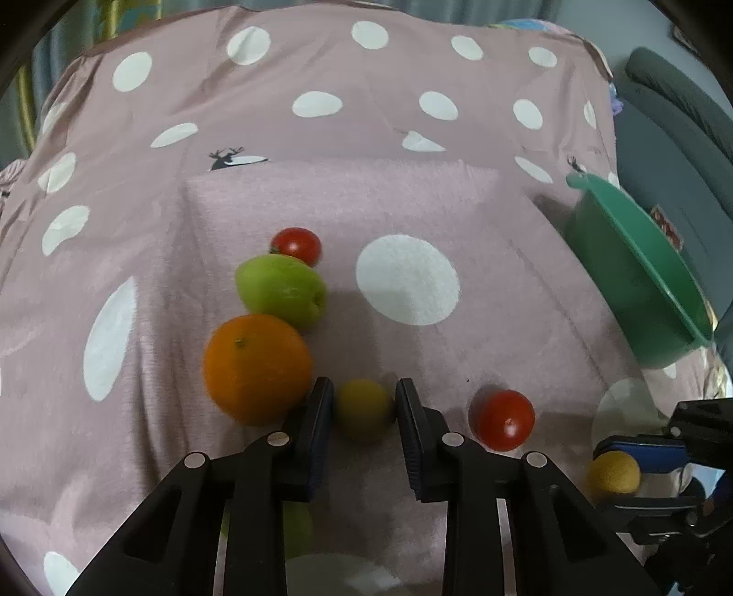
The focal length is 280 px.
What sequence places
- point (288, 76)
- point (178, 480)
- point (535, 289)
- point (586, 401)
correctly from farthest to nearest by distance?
1. point (288, 76)
2. point (535, 289)
3. point (586, 401)
4. point (178, 480)

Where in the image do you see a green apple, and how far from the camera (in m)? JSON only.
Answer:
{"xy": [282, 291], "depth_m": 0.123}

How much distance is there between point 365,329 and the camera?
0.152m

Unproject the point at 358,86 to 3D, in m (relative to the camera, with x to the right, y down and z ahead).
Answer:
(-0.008, -0.343, 0.327)

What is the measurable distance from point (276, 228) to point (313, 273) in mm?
66

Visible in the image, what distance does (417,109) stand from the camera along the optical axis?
35.2 centimetres

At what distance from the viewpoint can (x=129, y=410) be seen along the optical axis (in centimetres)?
8.0

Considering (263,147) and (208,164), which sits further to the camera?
(263,147)

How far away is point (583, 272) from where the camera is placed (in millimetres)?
162

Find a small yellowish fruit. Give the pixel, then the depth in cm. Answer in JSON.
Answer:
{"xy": [363, 406], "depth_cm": 10.8}

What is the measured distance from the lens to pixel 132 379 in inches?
3.42

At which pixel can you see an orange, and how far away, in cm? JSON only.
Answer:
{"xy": [258, 367], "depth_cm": 9.3}

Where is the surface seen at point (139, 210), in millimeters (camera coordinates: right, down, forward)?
(-185, -85, 167)

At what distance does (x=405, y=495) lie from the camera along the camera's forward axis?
0.352ft

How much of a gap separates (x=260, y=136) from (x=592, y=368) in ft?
1.230

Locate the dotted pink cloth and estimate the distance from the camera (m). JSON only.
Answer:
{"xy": [408, 197], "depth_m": 0.204}

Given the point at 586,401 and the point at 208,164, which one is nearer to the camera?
the point at 586,401

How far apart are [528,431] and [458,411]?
38mm

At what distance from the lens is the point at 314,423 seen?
89 millimetres

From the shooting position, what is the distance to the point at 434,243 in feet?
0.638

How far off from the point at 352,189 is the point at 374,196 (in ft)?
0.056
